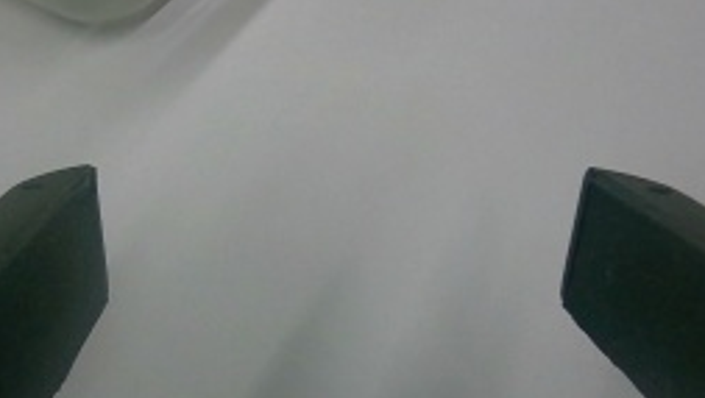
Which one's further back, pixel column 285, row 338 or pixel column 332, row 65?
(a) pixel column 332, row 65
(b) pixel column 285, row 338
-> (a) pixel column 332, row 65
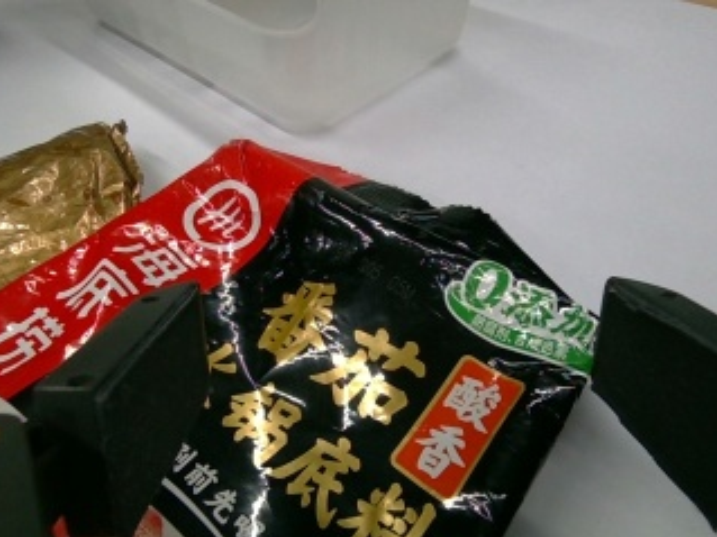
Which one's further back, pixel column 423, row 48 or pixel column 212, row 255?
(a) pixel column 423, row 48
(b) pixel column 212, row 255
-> (a) pixel column 423, row 48
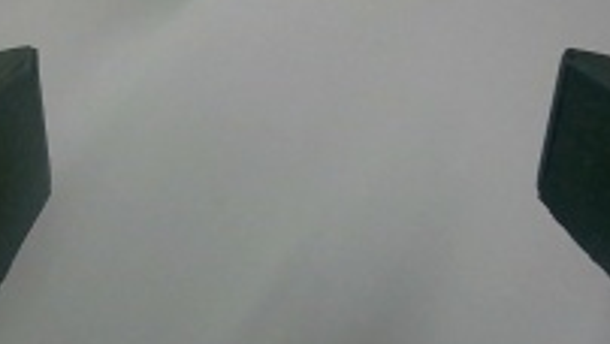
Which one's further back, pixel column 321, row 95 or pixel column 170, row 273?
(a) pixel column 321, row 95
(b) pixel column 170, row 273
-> (a) pixel column 321, row 95
